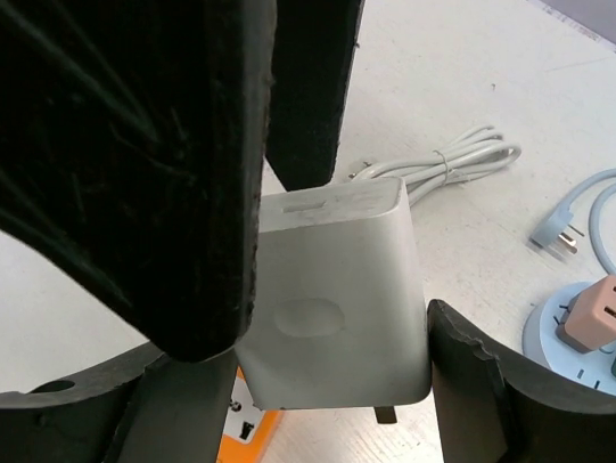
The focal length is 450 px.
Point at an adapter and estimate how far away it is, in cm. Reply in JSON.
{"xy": [336, 335], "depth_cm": 11.3}
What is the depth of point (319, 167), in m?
0.13
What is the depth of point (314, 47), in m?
0.12
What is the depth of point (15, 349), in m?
0.32
